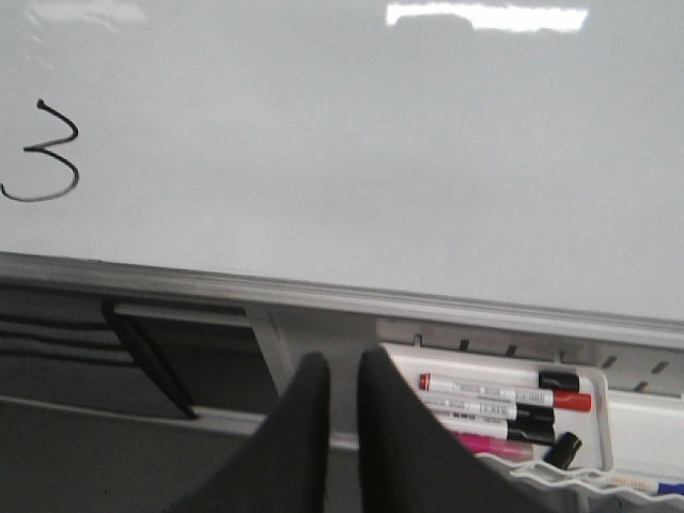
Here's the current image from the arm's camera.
Q: What's the distance between pixel (x=627, y=417) and pixel (x=509, y=135)? (Unit: centimetres) Answer in JSON.
A: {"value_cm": 33.6}
Q: What's the distance to pixel (x=30, y=67) from the camera position? (Unit: centimetres) Answer in JSON.
A: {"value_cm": 32.7}
Q: How much distance separates the camera from pixel (x=509, y=135)? (Unit: centimetres) Answer in JSON.
A: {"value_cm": 29.7}
Q: In terms of distance to the camera, which is greater: pixel (x=627, y=417) or pixel (x=449, y=248)? Answer in JSON.
A: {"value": "pixel (x=627, y=417)"}
Q: What distance separates pixel (x=96, y=17) from the camera? (Unit: centimetres) Answer in JSON.
A: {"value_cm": 30.7}
Q: Which one is deeper in the image, pixel (x=634, y=269) or pixel (x=634, y=467)? Answer in JSON.
A: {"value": "pixel (x=634, y=467)"}
